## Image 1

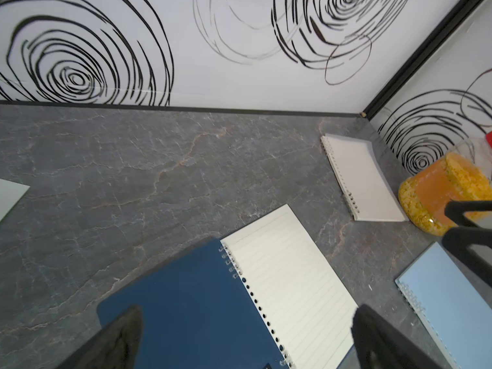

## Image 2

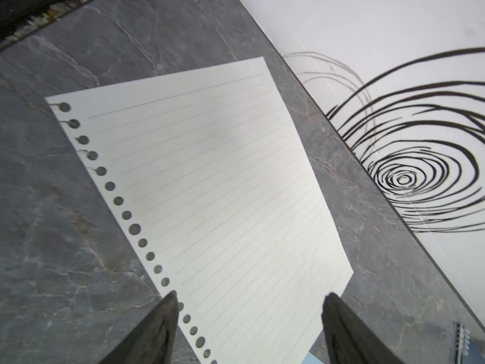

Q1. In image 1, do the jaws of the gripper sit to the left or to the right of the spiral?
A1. right

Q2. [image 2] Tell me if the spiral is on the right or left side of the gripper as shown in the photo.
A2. right

